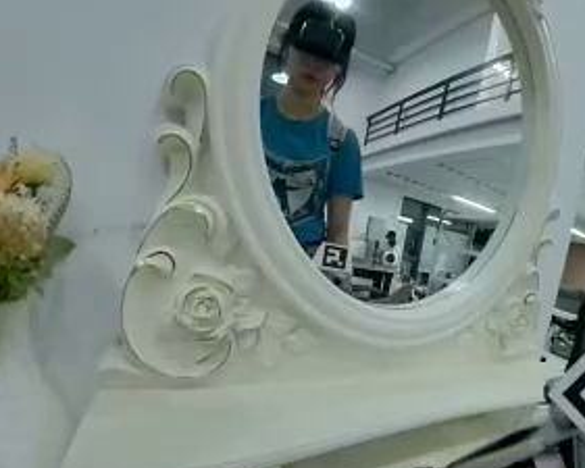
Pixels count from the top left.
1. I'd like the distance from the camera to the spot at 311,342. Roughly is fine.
The distance between the camera and the spot at 311,342 comes out to 15 inches.
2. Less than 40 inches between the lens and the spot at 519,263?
Yes.
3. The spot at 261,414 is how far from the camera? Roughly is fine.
Along the camera's viewing axis, the spot at 261,414 is 12 inches out.
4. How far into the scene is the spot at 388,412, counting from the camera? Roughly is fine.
The spot at 388,412 appears at a camera distance of 12 inches.
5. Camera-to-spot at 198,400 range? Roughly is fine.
Along the camera's viewing axis, the spot at 198,400 is 13 inches out.
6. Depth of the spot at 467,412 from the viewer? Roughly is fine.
The depth of the spot at 467,412 is 12 inches.
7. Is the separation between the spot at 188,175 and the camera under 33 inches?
Yes.
